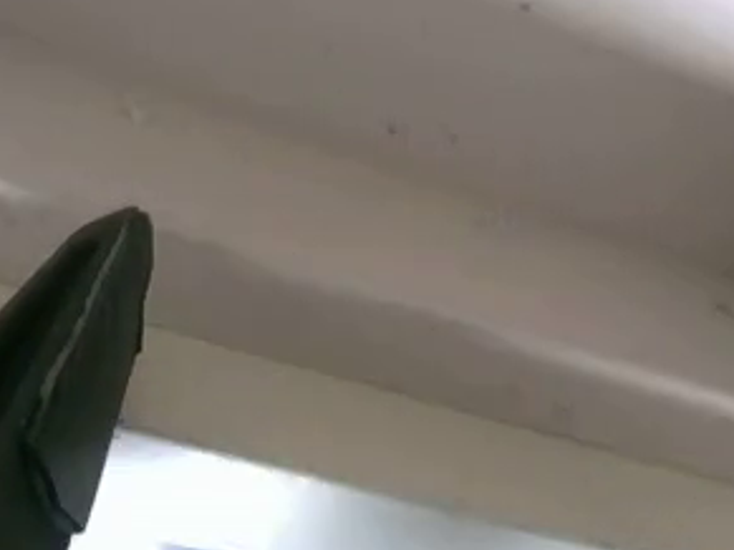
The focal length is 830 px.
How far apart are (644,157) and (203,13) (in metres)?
0.148

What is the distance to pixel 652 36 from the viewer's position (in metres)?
0.254

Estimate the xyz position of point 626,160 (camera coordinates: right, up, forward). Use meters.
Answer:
(0.086, 0.038, 0.268)

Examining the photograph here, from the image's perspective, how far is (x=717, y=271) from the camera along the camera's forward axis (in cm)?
27.5

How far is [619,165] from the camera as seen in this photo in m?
0.269

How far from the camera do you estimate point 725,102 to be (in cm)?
26.1

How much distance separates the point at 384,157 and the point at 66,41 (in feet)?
0.338

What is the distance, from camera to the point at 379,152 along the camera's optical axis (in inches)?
10.41

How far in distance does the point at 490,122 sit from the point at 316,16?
0.064 metres

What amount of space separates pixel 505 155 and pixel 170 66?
0.109 metres

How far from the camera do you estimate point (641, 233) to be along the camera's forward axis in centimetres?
27.6

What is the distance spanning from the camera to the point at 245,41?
0.832 ft

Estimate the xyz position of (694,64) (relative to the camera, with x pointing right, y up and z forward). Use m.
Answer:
(0.105, 0.067, 0.256)

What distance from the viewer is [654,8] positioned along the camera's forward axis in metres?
0.250

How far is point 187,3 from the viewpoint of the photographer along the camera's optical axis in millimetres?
250

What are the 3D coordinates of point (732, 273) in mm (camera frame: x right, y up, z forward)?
(125, 1, 275)
